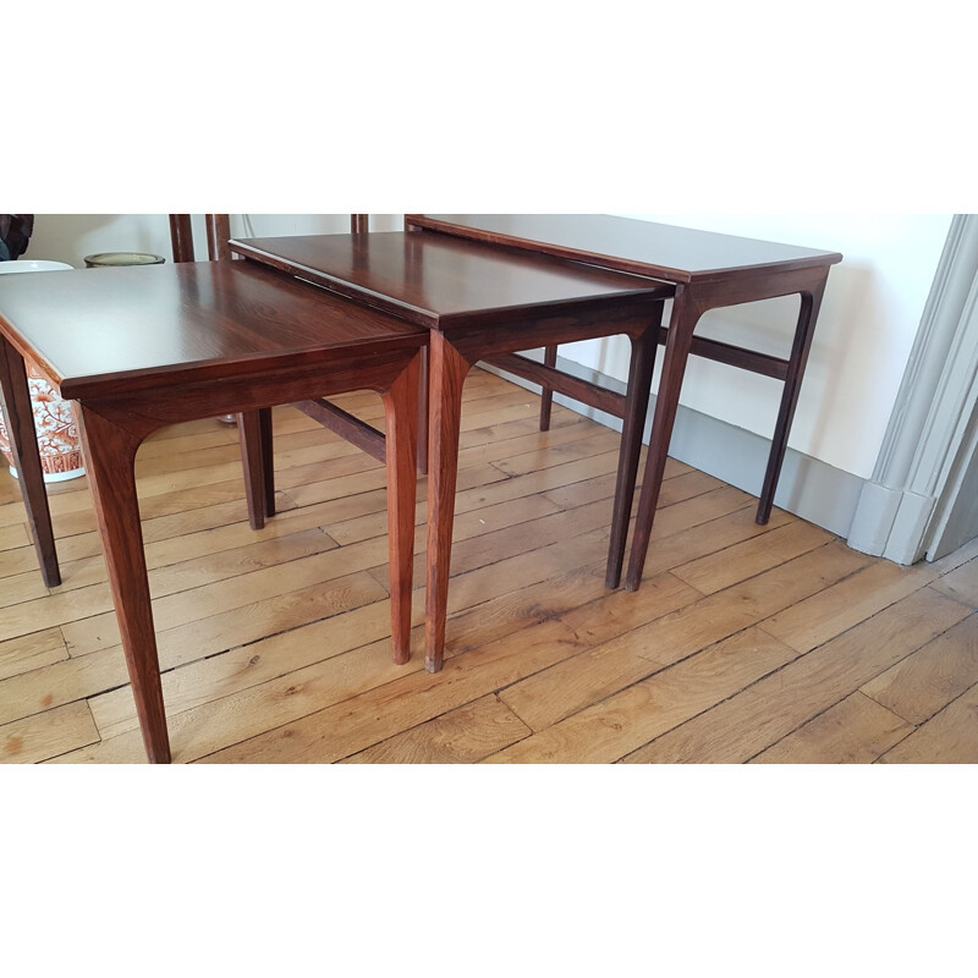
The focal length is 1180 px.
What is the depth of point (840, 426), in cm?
216.6
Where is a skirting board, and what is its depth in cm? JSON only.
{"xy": [732, 454], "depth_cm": 236.7}
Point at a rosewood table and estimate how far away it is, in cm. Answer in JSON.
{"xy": [477, 331], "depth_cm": 156.2}
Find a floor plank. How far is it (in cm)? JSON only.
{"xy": [450, 737], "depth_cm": 162.5}
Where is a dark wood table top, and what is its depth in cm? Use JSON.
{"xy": [444, 275], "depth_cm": 173.6}
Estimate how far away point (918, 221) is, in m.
1.97
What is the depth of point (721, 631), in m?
1.88
